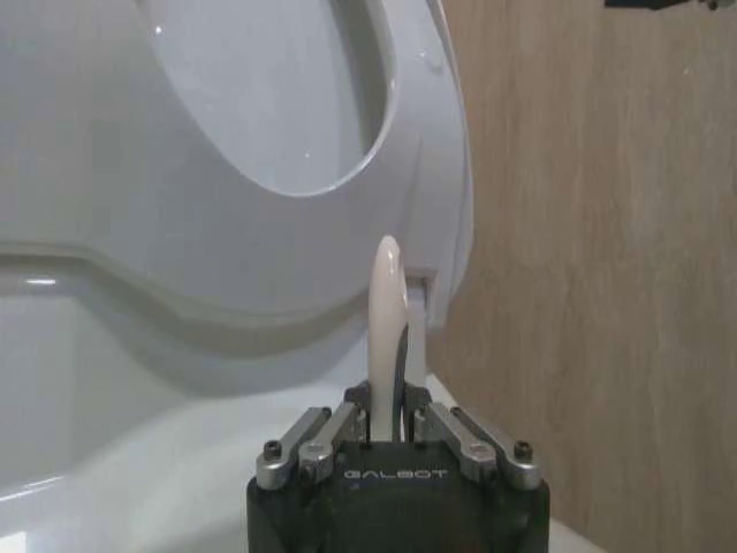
Operator: How far are the surface at x=453, y=83 and the toilet brush at x=387, y=328 from each other? (Unit: meters) Answer in a sentence.
Robot: I'd say 0.249 m.
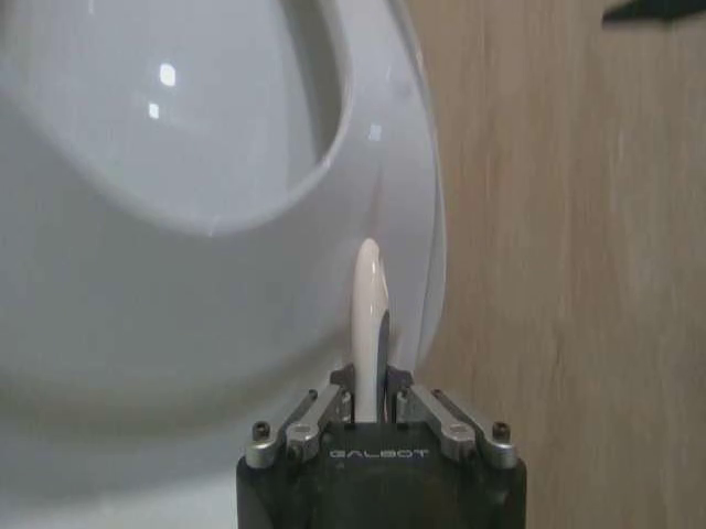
Operator: How far are the surface at x=209, y=185 and the toilet brush at x=367, y=309 from each other? (Unit: meters) Answer in a sentence.
Robot: I'd say 0.137 m.
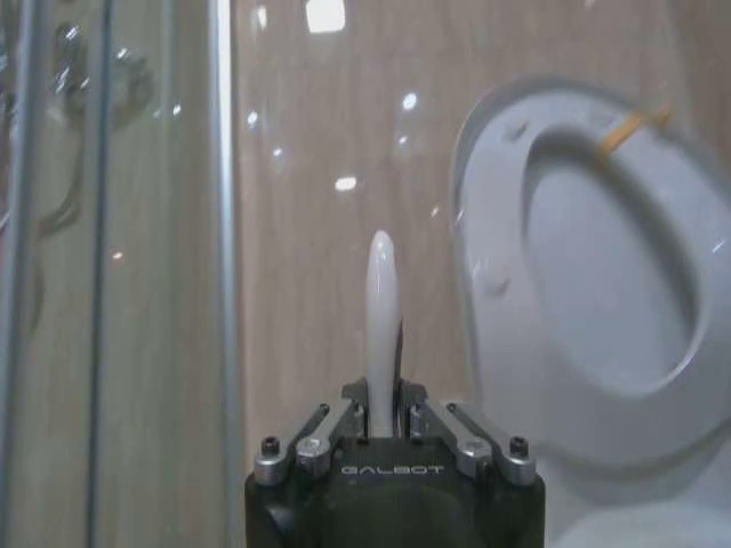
Operator: How far are the surface at x=367, y=49 and the surface at x=252, y=352 from each other? (Unit: meters) Answer in a sentence.
Robot: I'd say 0.584 m.
